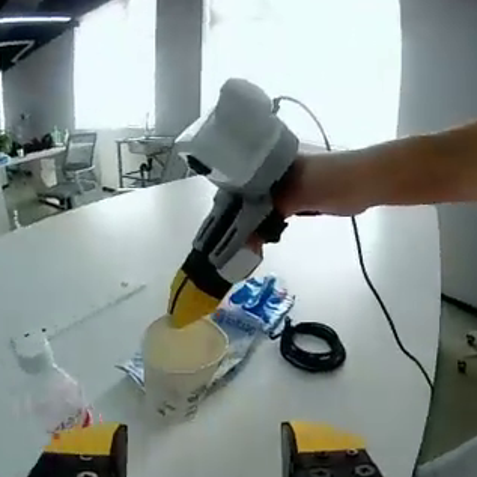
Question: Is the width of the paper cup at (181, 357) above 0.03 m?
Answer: yep

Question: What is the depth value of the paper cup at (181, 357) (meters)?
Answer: 0.244

